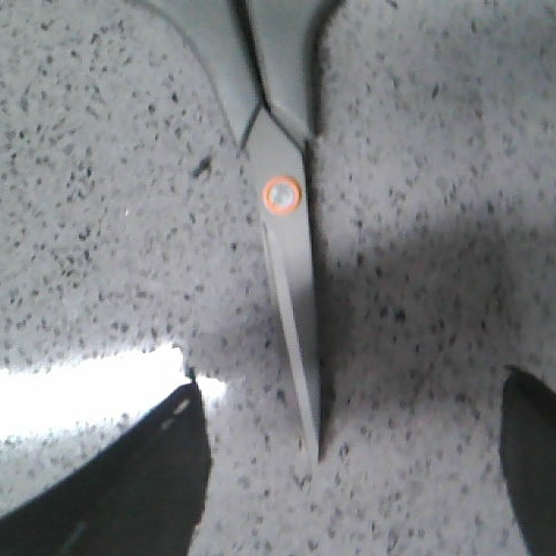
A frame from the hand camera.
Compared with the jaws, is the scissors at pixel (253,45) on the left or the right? left
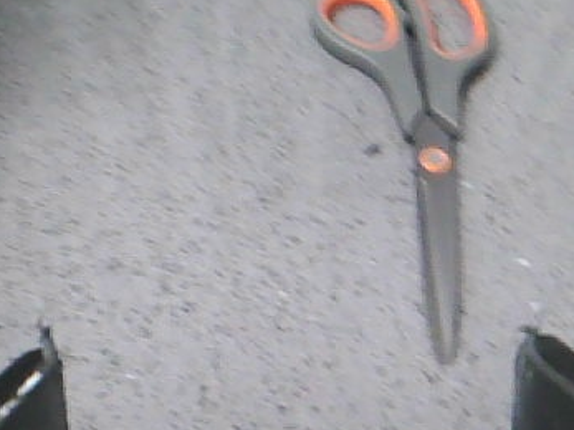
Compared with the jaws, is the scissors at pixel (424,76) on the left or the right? right
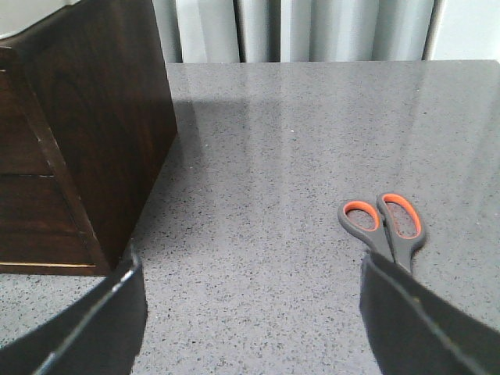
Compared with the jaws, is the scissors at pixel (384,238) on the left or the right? right
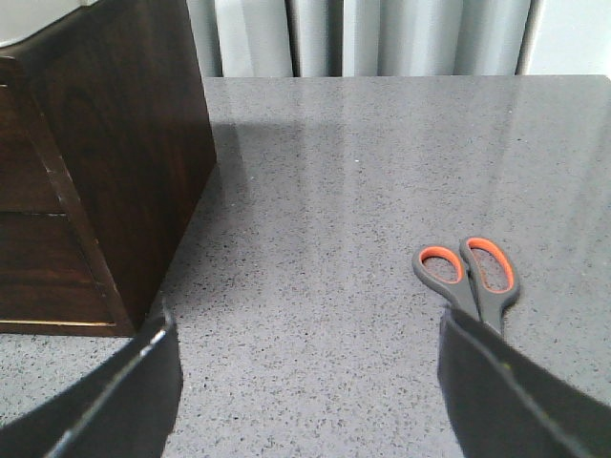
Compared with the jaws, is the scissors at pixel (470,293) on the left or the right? right
